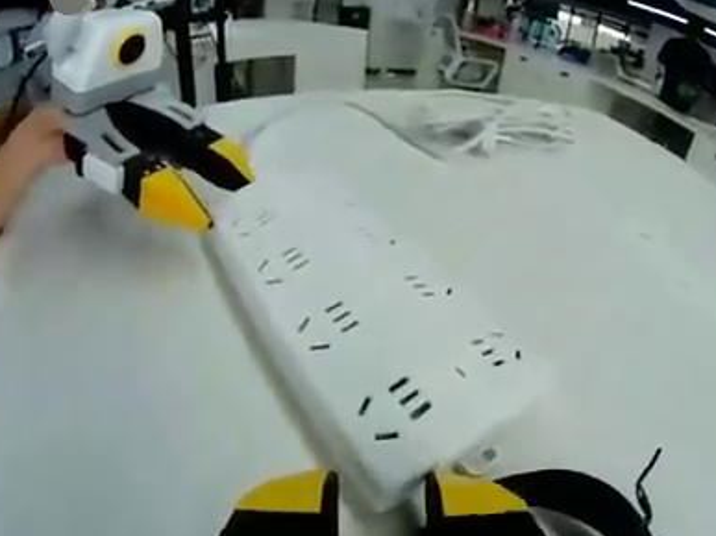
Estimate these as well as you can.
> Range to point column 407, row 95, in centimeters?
60.1 centimeters
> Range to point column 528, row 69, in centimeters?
233.6 centimeters
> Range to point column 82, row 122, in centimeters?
21.0 centimeters
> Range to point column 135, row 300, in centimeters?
20.7 centimeters
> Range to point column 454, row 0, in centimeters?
292.5 centimeters
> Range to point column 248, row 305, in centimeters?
20.4 centimeters
